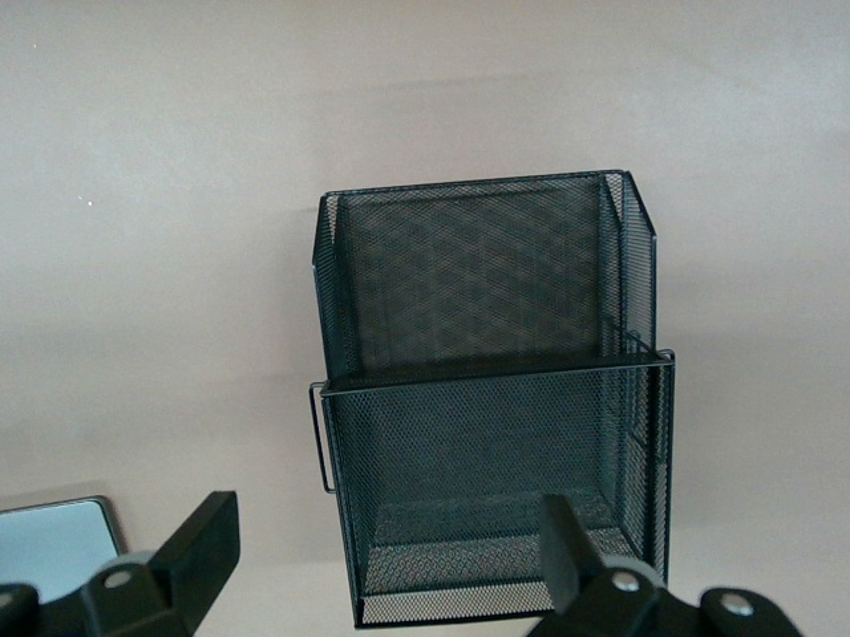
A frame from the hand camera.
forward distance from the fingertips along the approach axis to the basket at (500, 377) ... 184 millimeters
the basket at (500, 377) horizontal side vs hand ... right
